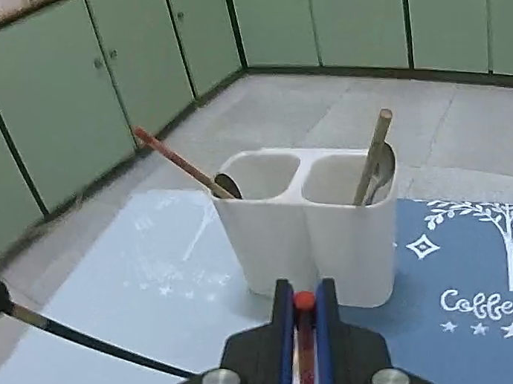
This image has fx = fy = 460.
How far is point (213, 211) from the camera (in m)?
0.560
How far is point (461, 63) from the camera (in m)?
1.890
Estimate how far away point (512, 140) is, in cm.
149.7
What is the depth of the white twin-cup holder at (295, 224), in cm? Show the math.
Actual size ≈ 14.2 cm
Opposite edges: (224, 225), (395, 229)
Size in pixels = √((395 − 224)² + (229 − 225)²) = 171 px
Depth = focal length × actual size / size in pixels = 460 × 14.2 / 171 = 38.2 cm
